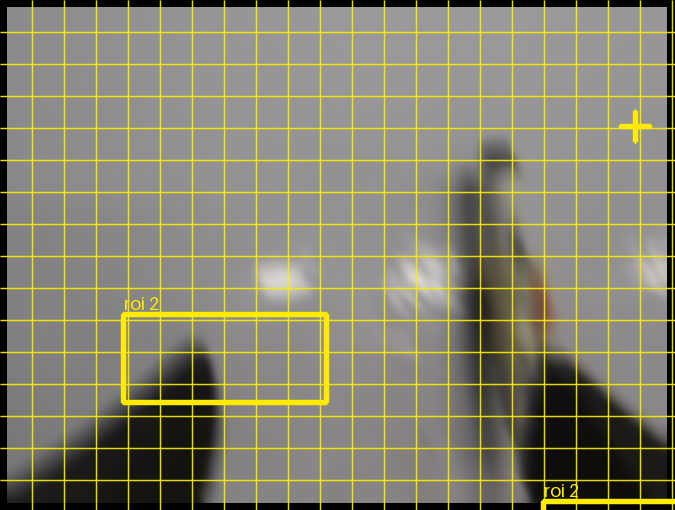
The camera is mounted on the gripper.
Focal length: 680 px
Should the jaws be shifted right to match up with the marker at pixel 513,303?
Yes.

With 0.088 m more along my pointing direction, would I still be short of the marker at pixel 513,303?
Yes.

